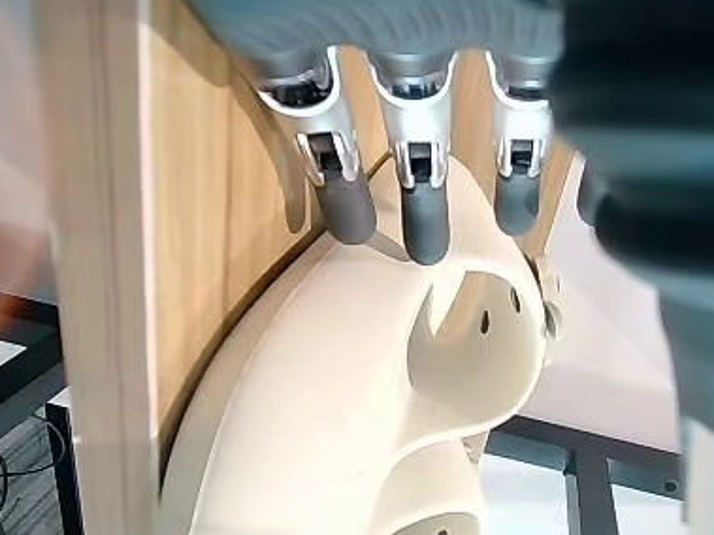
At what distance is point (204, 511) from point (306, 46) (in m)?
0.079

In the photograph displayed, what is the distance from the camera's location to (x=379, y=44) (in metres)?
0.066

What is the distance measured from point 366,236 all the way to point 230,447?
5.9 cm

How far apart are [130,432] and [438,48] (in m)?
0.075

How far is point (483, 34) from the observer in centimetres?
6.3

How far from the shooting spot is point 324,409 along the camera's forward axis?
0.119m

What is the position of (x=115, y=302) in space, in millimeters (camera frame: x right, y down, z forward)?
(-31, 5, 82)

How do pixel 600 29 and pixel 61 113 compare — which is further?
pixel 61 113

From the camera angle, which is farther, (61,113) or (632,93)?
(61,113)

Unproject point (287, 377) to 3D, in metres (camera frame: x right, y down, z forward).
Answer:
(-0.014, 0.022, 0.118)

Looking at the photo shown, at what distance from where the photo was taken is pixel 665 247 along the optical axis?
0.046 m

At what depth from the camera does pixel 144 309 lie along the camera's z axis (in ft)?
0.270

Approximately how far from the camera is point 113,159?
2.86 inches

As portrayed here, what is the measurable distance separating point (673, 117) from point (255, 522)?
0.324 ft

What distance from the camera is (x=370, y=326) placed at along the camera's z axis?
133 mm

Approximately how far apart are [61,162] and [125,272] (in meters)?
0.014

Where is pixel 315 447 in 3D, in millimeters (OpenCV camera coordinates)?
(-8, 36, 116)

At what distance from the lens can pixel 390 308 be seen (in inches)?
5.48

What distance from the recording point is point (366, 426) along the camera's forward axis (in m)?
0.124

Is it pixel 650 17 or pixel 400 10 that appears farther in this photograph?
pixel 400 10

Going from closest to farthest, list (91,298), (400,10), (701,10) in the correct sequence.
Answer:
(701,10), (400,10), (91,298)

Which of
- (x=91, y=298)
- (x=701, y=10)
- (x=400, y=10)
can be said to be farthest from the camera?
(x=91, y=298)

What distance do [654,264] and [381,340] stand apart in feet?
0.292
